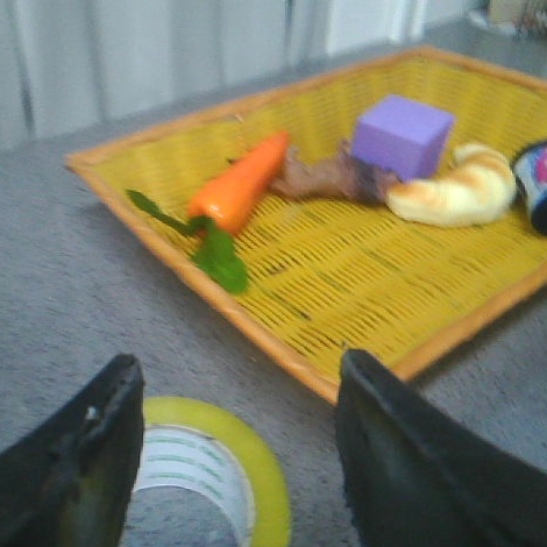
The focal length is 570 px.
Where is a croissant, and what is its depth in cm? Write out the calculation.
Pixel: (476, 191)
Edge pixels: (411, 220), (508, 165)
Apparent span = sqrt((508 - 411)^2 + (220 - 165)^2) = 112 px
Real span ≈ 8.5 cm
Distance = focal length * real span / apparent span = 570 * 8.5 / 112 = 43.3 cm
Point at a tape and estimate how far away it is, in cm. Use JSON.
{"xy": [200, 448], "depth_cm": 26.3}
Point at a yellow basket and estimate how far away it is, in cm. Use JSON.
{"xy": [345, 274], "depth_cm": 40.9}
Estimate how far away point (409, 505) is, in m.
0.08
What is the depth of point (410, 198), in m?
0.45
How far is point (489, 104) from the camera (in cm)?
53.5
